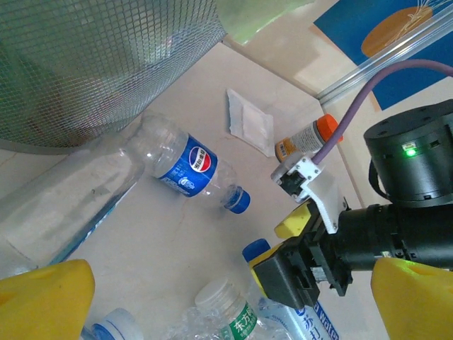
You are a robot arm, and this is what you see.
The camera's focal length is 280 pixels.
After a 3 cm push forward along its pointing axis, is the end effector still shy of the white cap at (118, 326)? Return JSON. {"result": true}
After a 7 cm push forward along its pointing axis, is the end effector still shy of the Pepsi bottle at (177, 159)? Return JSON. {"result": true}
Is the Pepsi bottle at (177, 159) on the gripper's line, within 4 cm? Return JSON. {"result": false}
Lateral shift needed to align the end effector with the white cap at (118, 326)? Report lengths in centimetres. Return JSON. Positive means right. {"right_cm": -7.4}
